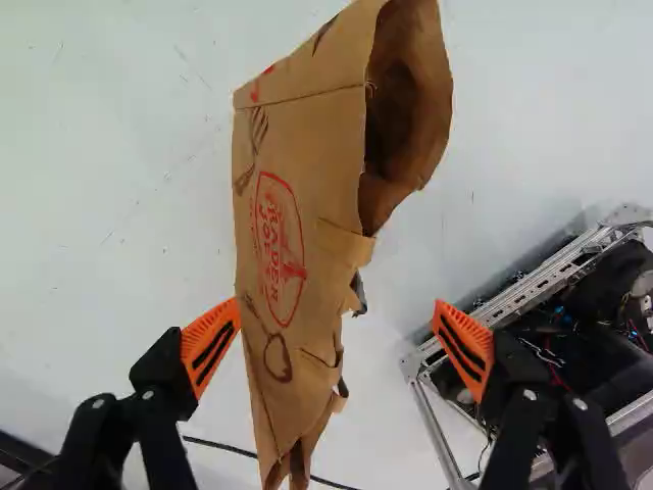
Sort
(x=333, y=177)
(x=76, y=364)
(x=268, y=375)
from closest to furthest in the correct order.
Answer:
(x=333, y=177) < (x=268, y=375) < (x=76, y=364)

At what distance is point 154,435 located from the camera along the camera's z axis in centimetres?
9.0

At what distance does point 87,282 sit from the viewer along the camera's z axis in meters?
0.454

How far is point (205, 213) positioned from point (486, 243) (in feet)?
1.818

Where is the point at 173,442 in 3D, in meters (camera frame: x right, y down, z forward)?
(-0.060, 0.069, 0.088)

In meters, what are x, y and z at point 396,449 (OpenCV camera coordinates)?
(0.207, 0.676, 0.840)

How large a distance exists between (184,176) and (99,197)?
146 mm

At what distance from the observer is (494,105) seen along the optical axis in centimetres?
40.0

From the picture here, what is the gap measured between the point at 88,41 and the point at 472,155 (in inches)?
23.62

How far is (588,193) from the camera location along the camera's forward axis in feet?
1.610

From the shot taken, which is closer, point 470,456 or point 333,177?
point 333,177

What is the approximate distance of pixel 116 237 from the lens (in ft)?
1.394

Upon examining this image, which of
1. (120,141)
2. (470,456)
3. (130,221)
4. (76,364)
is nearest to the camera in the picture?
(120,141)

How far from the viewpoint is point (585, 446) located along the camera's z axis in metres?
0.084

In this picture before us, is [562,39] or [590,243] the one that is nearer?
[562,39]

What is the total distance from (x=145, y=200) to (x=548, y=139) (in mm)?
713

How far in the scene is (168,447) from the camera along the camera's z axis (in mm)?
86

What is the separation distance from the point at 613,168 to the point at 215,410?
107.7cm

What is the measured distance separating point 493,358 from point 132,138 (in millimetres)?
512

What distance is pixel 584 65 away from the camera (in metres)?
0.386

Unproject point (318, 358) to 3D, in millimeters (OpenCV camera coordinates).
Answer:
(-15, 86, 203)

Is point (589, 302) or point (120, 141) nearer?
point (120, 141)

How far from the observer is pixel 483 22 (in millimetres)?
349
